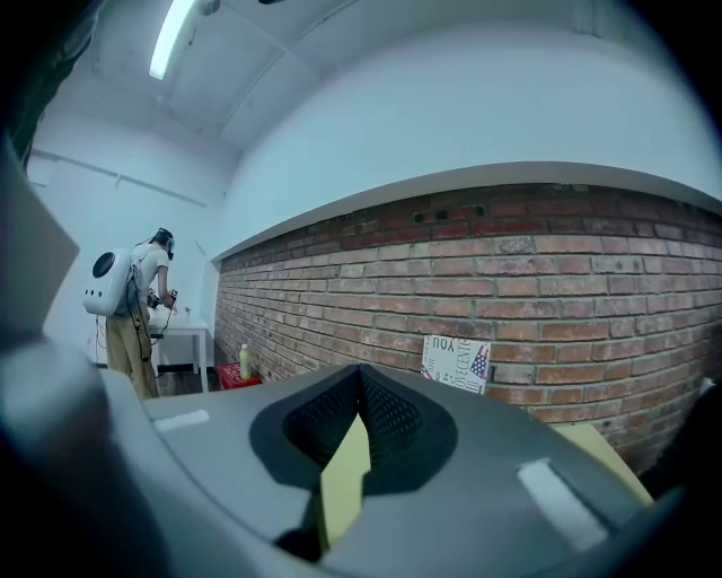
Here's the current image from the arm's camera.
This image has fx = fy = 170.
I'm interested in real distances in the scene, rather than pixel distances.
measured distance the point at (262, 156) to the point at (502, 303) - 1923 millimeters
less depth (the point at (341, 287) vs the point at (253, 301)) - the point at (341, 287)
point-to-point distance the point at (448, 311)–the point at (411, 128) - 589 millimeters
range the point at (352, 155) to the point at (253, 301) - 1075 millimeters
range to the point at (352, 155) - 548 millimeters
shallower of the point at (262, 156) and the point at (502, 303) - the point at (502, 303)
the point at (411, 128) distance to camera - 428 millimeters
